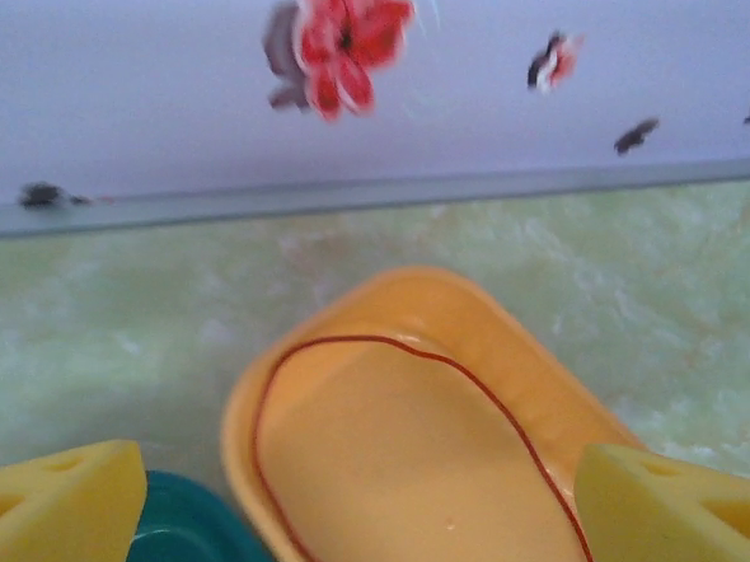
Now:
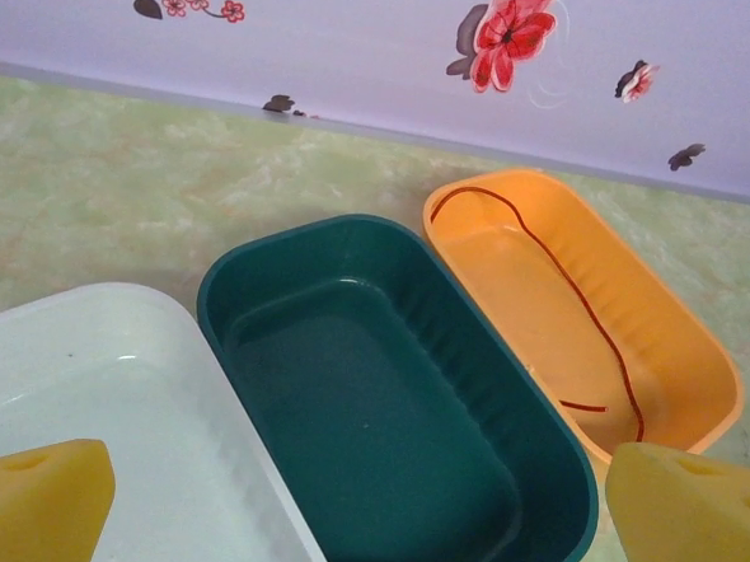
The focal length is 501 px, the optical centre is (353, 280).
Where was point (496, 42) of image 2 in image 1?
[331, 52]
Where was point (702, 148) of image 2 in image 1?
[655, 122]
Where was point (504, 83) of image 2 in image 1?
[362, 102]
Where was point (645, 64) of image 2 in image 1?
[562, 37]
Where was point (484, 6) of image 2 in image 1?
[292, 5]
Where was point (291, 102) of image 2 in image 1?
[56, 190]
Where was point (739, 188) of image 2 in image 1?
[705, 156]
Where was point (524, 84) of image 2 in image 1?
[393, 97]
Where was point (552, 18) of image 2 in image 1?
[406, 1]
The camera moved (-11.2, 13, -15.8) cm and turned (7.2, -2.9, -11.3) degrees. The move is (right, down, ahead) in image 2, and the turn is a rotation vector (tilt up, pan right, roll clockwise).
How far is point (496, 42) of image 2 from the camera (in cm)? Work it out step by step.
Same point in image 1: (331, 52)
Lens distortion: small
Without the rotation = (331, 52) rotated by (-7.2, 2.9, 11.3) degrees = (394, 126)
Disparity in x = 394 - 496 = -102 px
Pixels from centre = 394 - 353 = 41 px
Depth = (focal length * move right - pixels from centre * move ahead) / disparity = (501 * (-11.2) - 41 * (-15.8)) / (-102) = (-5611.2 - (-647.8)) / (-102) = -4963.4 / (-102) = 48.7 cm
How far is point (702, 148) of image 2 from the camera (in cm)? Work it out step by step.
Same point in image 1: (655, 122)
Lens distortion: small
Without the rotation = (655, 122) rotated by (-7.2, 2.9, 11.3) degrees = (702, 249)
Disparity in y = 249 - 148 = 101 px
Pixels from centre = 249 - 280 = -31 px
Depth = (focal length * move down - pixels from centre * move ahead) / disparity = (501 * 13 - (-31) * (-15.8)) / 101 = (6513 - 489.8) / 101 = 6023.2 / 101 = 59.6 cm
